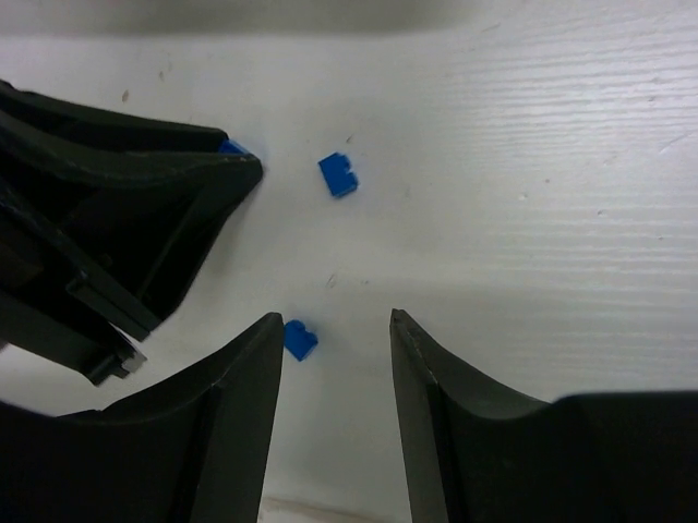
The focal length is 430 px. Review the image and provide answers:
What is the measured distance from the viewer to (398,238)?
17.7cm

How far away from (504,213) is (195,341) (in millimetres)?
158

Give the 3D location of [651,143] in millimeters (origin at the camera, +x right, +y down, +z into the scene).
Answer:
(102, -41, 144)

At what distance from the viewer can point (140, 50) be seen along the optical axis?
0.692 ft

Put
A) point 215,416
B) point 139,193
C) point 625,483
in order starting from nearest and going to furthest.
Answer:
point 625,483
point 215,416
point 139,193

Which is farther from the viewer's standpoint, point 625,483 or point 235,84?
point 235,84

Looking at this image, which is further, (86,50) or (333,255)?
(86,50)

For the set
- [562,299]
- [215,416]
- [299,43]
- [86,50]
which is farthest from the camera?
[86,50]

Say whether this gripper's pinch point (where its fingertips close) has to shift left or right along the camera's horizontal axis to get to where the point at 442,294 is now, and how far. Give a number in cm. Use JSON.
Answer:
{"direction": "right", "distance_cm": 4.2}

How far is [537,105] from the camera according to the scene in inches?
6.10

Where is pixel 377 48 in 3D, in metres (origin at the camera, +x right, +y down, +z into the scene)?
(0.011, -0.087, 0.172)

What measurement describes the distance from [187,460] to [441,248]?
0.13 meters

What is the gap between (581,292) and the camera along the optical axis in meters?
0.16

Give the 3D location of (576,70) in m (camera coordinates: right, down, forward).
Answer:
(0.079, -0.068, 0.150)

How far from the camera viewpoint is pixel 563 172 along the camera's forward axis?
0.506 ft

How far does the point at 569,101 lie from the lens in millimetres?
151

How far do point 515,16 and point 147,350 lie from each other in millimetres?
228

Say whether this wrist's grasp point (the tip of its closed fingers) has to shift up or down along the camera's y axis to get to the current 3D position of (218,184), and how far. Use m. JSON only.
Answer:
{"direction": "up", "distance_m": 0.050}

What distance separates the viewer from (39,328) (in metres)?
0.11

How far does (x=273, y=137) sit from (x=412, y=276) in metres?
0.09

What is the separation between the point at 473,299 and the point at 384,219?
0.157 ft

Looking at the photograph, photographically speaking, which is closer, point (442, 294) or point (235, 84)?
point (442, 294)

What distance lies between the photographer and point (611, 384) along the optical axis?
6.13 inches

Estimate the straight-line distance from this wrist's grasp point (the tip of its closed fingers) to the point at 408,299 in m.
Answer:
0.04

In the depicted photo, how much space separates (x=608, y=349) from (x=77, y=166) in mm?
176

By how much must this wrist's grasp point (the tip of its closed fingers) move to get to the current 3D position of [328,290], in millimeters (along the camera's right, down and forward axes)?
(-5, -8, 40)

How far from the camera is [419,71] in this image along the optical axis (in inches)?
6.60
